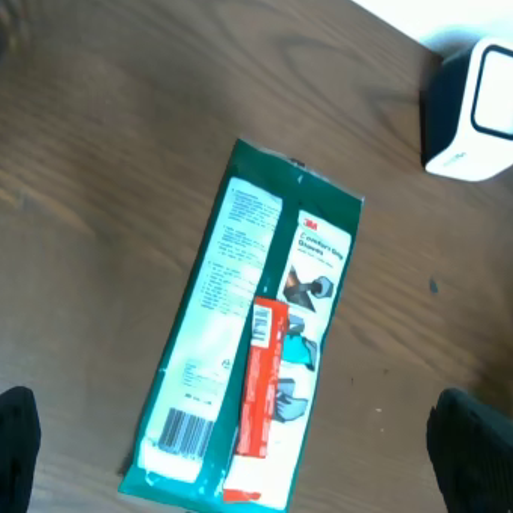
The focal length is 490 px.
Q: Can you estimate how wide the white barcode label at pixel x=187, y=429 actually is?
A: approx. 3.5 centimeters
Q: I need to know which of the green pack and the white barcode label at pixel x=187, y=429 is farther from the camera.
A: the green pack
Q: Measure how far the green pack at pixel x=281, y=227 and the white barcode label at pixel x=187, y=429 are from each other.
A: approx. 18.3 centimeters
